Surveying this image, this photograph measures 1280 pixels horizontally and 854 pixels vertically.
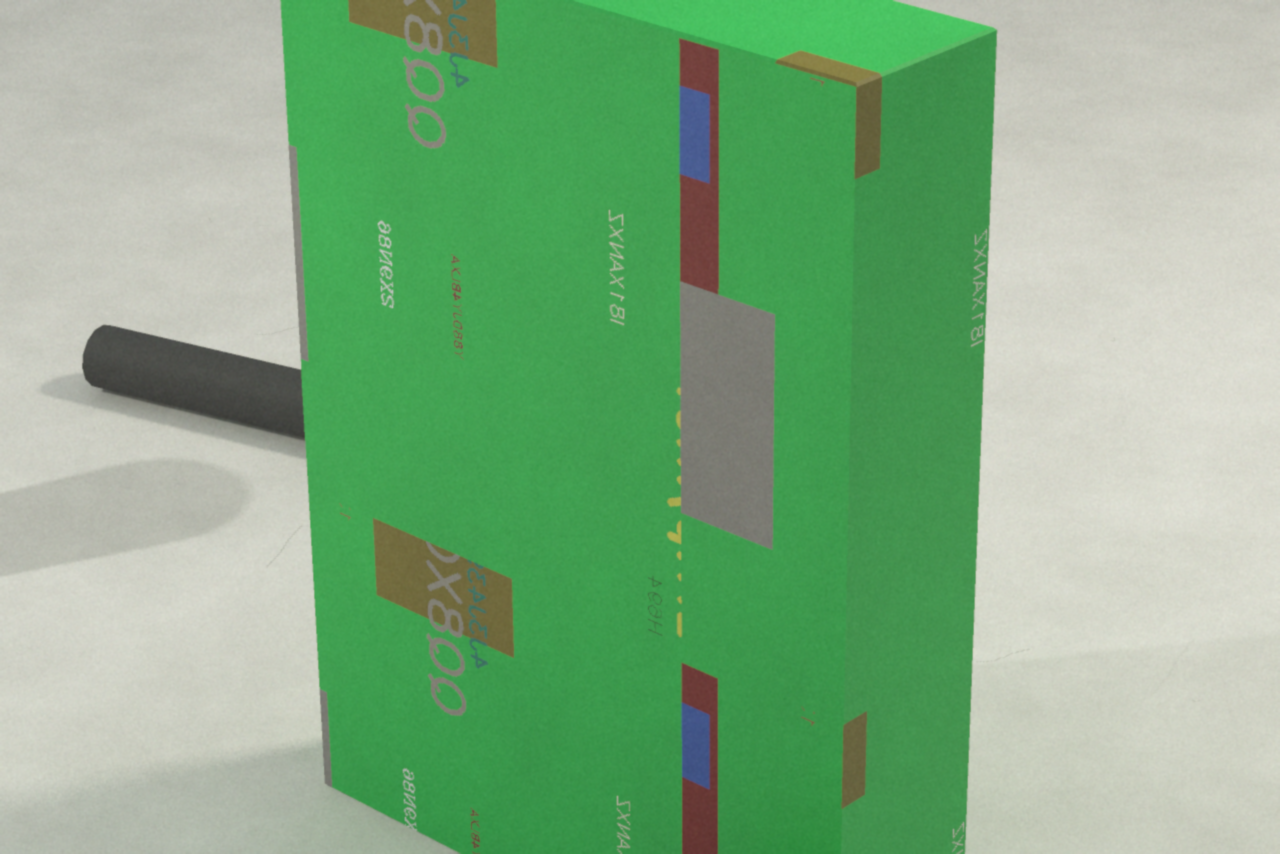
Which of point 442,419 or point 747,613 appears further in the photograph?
point 442,419

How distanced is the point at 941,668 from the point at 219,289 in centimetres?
57.1

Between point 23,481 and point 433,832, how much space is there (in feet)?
0.972

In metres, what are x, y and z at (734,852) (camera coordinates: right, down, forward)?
(0.026, 0.116, 0.926)

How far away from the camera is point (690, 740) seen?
3.031 ft

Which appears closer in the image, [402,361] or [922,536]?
[922,536]

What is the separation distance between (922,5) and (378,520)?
31.84 inches

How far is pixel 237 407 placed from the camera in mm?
1271

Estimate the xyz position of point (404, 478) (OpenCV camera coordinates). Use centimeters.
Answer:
(-6.8, 1.5, 97.2)

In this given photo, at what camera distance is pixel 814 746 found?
2.921 ft

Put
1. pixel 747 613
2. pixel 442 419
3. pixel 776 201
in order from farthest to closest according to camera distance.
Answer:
pixel 442 419
pixel 747 613
pixel 776 201

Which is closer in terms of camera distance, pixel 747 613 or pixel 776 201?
pixel 776 201

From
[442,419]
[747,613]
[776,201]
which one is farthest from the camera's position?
[442,419]

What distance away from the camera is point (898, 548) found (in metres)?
0.875

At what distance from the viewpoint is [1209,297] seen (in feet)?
4.550

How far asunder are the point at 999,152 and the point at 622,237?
0.686 metres

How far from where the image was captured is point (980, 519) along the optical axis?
1209 millimetres

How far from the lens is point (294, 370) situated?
1268mm

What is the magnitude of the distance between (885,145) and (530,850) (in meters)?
0.272

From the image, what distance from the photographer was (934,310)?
2.807ft

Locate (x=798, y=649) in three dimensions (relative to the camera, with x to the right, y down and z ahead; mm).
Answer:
(41, 58, 882)

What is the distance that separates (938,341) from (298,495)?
1.389ft

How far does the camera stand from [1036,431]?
1.274 metres
